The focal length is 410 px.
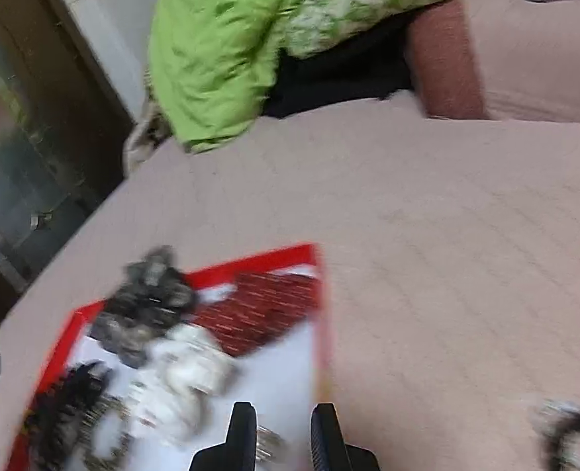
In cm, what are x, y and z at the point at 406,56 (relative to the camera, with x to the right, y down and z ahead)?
(18.0, -28.7, 57.8)

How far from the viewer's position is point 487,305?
25.6cm

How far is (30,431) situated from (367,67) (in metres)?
0.646

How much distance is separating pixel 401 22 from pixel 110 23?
912mm

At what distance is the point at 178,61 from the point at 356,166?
39.4 cm

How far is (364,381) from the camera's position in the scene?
24.4 centimetres

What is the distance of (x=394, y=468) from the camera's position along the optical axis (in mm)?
190

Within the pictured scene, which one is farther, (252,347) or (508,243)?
(508,243)

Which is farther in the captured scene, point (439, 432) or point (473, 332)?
point (473, 332)

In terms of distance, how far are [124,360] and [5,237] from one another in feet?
2.612

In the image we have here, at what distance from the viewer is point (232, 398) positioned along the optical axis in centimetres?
25.5

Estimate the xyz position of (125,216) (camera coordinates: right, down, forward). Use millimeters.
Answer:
(-260, -37, 613)

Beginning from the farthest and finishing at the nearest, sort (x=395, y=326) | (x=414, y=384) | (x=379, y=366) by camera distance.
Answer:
(x=395, y=326) → (x=379, y=366) → (x=414, y=384)

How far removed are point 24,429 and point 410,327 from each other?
0.330 metres

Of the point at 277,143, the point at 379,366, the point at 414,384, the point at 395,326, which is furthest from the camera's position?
the point at 277,143

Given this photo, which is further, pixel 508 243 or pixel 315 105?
pixel 315 105

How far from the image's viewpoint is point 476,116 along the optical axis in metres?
0.515

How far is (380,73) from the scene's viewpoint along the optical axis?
2.001ft

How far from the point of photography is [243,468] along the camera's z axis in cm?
7.9

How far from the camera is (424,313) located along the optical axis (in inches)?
10.68

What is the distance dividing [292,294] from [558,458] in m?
0.206

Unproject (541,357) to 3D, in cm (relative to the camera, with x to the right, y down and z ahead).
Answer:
(15.8, 6.9, 21.0)

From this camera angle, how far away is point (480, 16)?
1.490 ft
